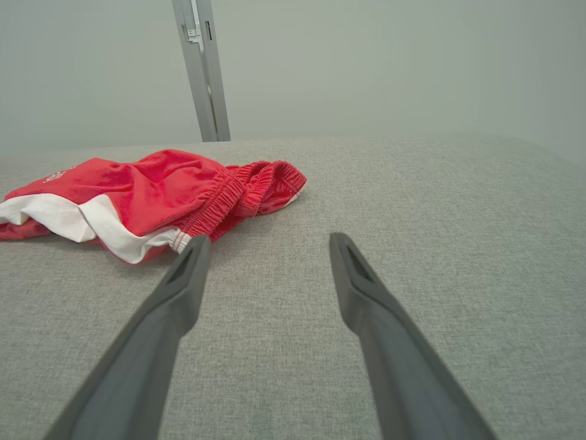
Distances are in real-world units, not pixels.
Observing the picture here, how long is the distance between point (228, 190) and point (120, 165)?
0.13 meters

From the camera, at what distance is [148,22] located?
1.916ft

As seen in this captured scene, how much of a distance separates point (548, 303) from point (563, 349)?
0.03m

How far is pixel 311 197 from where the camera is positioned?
0.29 meters

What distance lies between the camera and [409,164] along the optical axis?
353 millimetres

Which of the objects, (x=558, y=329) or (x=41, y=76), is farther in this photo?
(x=41, y=76)

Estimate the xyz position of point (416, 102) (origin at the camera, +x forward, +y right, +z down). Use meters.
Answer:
(0.703, 0.276, -0.263)

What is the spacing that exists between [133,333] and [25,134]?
0.96 metres

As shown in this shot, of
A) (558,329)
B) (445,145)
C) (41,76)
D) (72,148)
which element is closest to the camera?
(558,329)

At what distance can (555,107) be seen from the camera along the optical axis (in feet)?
2.33

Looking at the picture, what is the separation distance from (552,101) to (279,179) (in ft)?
2.49

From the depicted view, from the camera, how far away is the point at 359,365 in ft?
0.57

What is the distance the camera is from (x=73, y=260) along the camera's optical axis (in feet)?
0.75

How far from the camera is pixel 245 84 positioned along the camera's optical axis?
2.206 ft

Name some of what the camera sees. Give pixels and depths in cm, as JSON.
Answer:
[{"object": "shorts", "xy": [143, 189], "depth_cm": 22.8}]

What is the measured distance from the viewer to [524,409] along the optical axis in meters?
0.16

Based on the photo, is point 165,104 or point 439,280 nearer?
point 439,280

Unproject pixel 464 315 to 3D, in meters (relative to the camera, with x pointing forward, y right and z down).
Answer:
(0.198, 0.106, 0.059)
